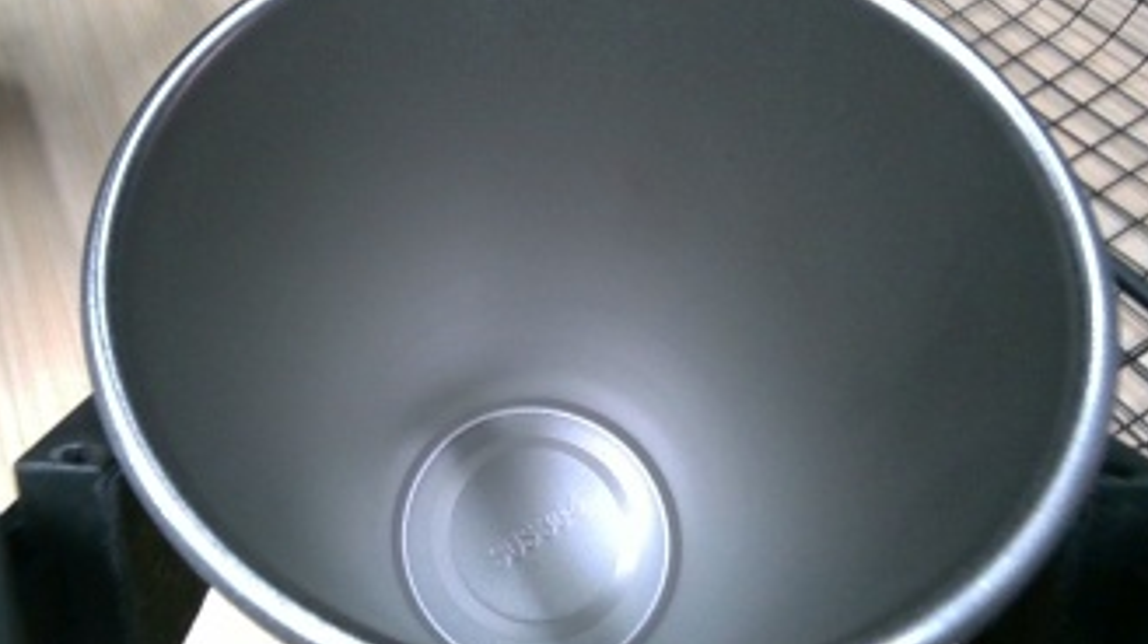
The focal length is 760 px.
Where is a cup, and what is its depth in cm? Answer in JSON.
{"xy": [607, 281], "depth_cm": 11.2}
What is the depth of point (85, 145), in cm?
28.2
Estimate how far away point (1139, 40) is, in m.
0.253
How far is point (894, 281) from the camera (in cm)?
7.1
